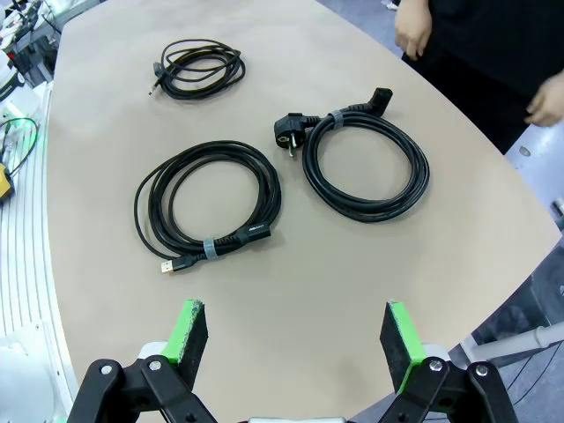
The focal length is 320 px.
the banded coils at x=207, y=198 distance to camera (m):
0.357
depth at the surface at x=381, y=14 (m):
2.127
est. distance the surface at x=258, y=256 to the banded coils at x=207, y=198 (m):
0.094
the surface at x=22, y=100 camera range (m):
0.659
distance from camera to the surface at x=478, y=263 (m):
0.299
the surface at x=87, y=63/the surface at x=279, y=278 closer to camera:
surface at x=279, y=278
